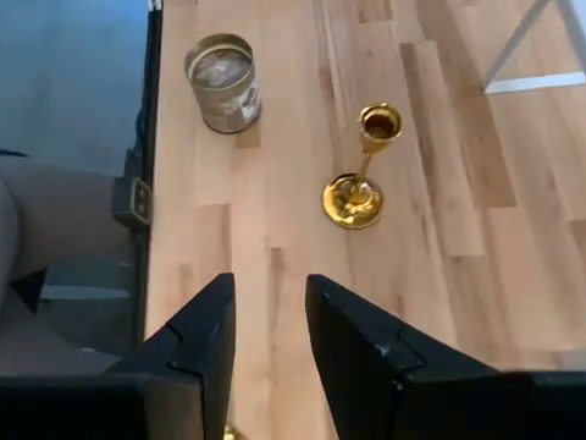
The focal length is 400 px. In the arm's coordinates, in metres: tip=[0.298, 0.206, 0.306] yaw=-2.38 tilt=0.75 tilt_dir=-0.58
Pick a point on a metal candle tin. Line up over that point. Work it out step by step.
Metal candle tin: pixel (220, 69)
Where the gripper would land: (314, 349)
Gap right in the image ~ -0.083 m
Gap up in the image ~ 0.294 m
Image right, in the arm's axes = (cos(yaw), sin(yaw)) = (cos(-2.38), sin(-2.38)) = (-0.724, -0.690)
Image up, in the arm's axes = (-sin(yaw), cos(yaw)) = (0.690, -0.724)
Move = gap right * image right + gap up * image up = -0.083 * (-0.724, -0.690) + 0.294 * (0.690, -0.724) = (0.263, -0.156) m
New position = tip + move = (0.298, 0.206) + (0.263, -0.156) = (0.561, 0.050) m
Length of the move = sqrt(0.263**2 + (-0.156)**2) = 0.306 m
Lined up already (within 0.02 m)? 0.306 >= 0.02, so no
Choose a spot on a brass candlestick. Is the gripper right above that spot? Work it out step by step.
Brass candlestick: pixel (352, 197)
Where the gripper would land: (314, 349)
Gap right in the image ~ 0.051 m
Gap up in the image ~ 0.158 m
Image right, in the arm's axes = (cos(yaw), sin(yaw)) = (cos(-2.38), sin(-2.38)) = (-0.724, -0.690)
Image up, in the arm's axes = (-sin(yaw), cos(yaw)) = (0.690, -0.724)
Move = gap right * image right + gap up * image up = 0.051 * (-0.724, -0.690) + 0.158 * (0.690, -0.724) = (0.072, -0.150) m
New position = tip + move = (0.298, 0.206) + (0.072, -0.150) = (0.370, 0.056) m
Length of the move = sqrt(0.072**2 + (-0.150)**2) = 0.166 m
Lined up (within 0.02 m)? 0.166 >= 0.02, so no
